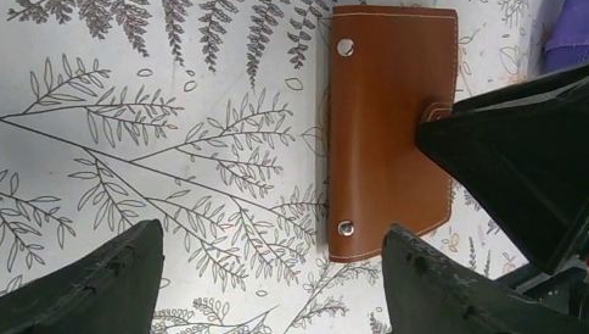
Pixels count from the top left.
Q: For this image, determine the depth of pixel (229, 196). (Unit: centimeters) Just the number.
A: 19.3
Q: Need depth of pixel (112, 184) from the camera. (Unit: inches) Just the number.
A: 6.4
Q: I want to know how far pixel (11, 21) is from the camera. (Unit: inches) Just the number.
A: 5.4
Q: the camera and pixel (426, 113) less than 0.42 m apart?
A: Yes.
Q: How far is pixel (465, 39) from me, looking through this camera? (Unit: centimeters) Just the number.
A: 27.6
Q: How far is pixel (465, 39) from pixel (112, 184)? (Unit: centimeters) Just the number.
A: 19.9
